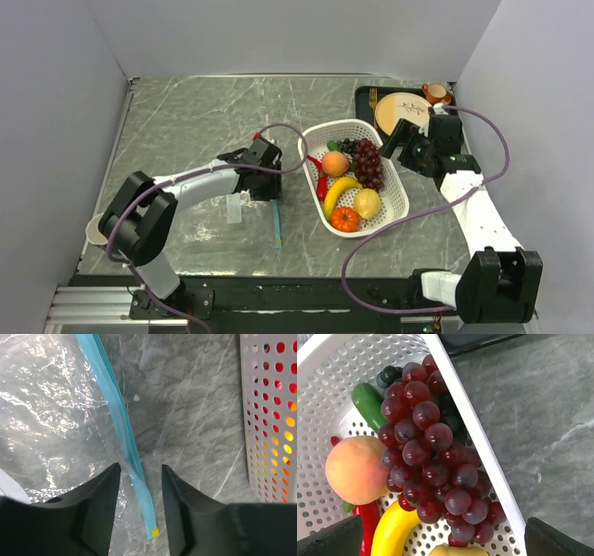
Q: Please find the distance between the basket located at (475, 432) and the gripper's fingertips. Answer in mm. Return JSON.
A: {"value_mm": 77}
